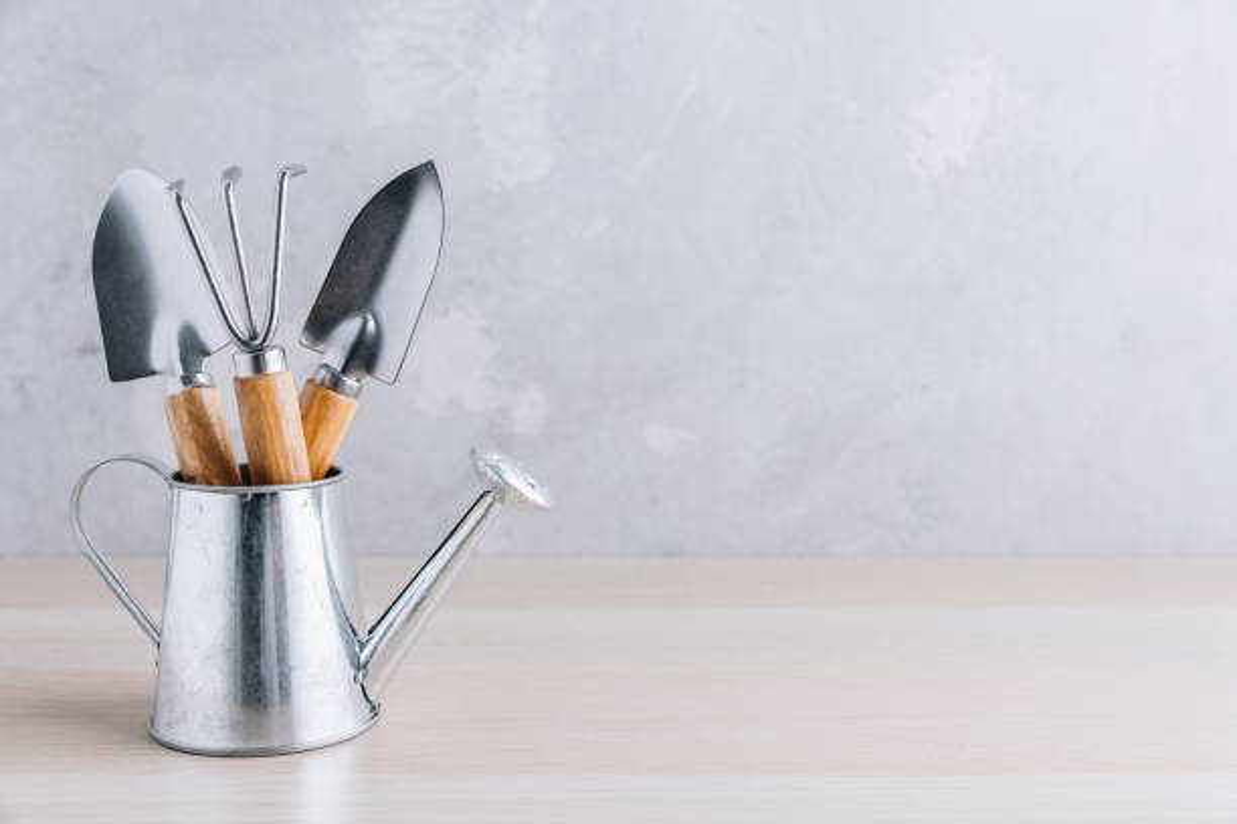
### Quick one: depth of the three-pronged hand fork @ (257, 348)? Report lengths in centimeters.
80.9 cm

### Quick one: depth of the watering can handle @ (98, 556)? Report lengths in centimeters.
84.1 cm

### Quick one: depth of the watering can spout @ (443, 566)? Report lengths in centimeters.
85.1 cm

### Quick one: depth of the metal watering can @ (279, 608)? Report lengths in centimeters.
81.0 cm

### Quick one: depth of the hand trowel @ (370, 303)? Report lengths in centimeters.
85.7 cm

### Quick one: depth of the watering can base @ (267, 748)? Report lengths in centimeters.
81.0 cm

